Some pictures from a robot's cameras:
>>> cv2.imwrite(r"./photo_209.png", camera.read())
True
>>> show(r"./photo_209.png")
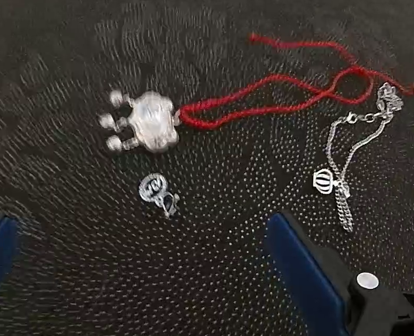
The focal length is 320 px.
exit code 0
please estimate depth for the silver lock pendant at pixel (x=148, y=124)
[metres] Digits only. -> 0.154
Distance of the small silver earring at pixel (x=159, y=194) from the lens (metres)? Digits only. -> 0.145
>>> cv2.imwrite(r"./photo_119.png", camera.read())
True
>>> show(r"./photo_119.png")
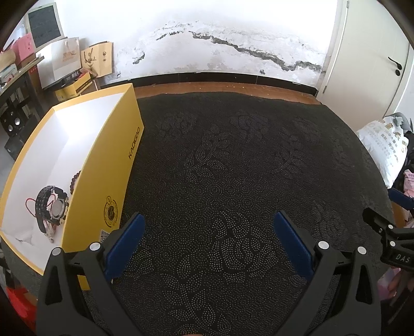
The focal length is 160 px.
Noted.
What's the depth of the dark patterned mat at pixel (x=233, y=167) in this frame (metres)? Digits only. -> 0.264
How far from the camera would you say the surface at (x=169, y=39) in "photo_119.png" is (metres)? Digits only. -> 1.049
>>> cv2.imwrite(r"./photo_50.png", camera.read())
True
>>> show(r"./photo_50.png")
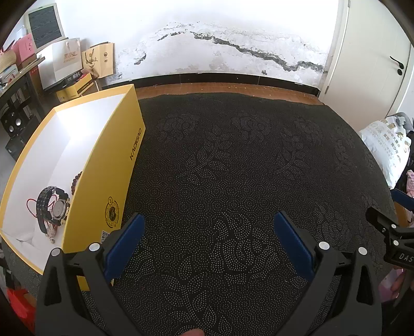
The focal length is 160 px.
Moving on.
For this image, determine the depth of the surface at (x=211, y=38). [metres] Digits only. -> 1.077
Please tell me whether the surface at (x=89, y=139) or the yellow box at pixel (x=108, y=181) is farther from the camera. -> surface at (x=89, y=139)
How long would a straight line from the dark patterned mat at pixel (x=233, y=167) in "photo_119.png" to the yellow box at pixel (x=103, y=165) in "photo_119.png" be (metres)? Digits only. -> 0.196
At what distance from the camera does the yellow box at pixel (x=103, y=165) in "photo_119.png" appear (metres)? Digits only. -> 0.162
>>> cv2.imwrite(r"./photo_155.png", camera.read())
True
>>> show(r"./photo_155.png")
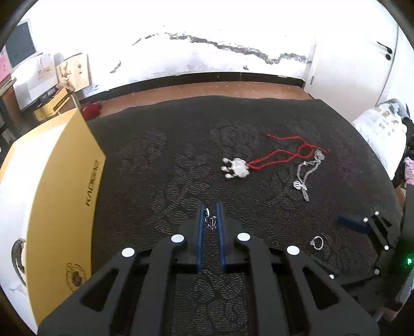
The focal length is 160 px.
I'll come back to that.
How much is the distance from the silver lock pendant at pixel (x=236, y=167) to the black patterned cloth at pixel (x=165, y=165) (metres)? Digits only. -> 0.104
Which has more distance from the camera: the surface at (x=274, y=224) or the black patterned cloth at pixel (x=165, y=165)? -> black patterned cloth at pixel (x=165, y=165)
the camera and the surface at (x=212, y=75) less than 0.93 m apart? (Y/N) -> N
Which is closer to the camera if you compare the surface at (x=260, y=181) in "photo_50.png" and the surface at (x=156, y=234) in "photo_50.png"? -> surface at (x=156, y=234) in "photo_50.png"
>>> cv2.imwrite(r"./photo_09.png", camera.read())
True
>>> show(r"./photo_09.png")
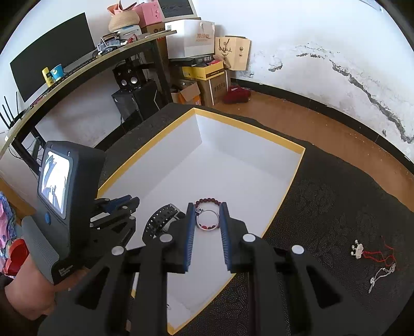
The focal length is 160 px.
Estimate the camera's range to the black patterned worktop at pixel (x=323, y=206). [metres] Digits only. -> 0.255
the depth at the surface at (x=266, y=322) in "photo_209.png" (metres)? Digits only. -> 0.128
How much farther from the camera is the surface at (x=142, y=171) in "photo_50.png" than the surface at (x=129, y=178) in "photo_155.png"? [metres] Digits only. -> 0.041
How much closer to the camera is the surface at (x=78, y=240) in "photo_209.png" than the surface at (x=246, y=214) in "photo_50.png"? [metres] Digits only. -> 0.089
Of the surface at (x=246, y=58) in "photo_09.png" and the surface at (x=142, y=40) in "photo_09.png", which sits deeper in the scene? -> surface at (x=246, y=58) in "photo_09.png"
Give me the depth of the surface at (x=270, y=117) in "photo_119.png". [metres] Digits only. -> 0.360
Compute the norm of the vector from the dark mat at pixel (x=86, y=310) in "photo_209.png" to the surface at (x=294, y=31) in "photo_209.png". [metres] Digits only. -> 0.223
